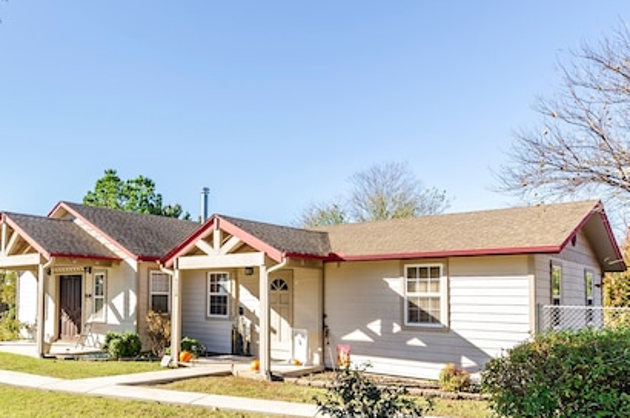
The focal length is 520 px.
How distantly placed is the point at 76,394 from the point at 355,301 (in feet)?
21.4

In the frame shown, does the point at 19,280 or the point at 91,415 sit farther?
the point at 19,280

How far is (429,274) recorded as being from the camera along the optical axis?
1161 cm

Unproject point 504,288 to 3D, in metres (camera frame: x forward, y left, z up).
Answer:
(10.69, -3.73, -1.61)

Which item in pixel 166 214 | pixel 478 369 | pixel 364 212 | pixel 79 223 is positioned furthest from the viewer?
pixel 166 214

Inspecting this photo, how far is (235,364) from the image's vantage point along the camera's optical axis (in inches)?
469

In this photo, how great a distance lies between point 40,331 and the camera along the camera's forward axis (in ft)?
42.9

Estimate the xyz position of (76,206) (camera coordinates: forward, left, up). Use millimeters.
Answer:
(16115, 7767, 83)

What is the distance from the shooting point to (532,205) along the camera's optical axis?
530 inches

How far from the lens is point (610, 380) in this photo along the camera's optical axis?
151 inches

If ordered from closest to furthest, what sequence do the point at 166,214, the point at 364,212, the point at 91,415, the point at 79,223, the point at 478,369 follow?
the point at 91,415 < the point at 478,369 < the point at 79,223 < the point at 364,212 < the point at 166,214

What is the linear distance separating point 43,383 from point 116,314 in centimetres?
545

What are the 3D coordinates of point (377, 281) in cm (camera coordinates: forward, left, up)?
(1211, -141, -171)

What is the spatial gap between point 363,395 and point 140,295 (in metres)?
11.2

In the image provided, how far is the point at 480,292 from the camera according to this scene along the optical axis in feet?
35.9

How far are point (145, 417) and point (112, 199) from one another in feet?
90.0

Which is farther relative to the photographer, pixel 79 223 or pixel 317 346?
pixel 79 223

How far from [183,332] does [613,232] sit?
1144 centimetres

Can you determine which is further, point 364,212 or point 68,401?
point 364,212

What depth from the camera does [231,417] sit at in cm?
727

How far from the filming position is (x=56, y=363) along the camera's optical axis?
1212 cm

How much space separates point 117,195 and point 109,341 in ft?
67.4

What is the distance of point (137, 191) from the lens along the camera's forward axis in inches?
1282
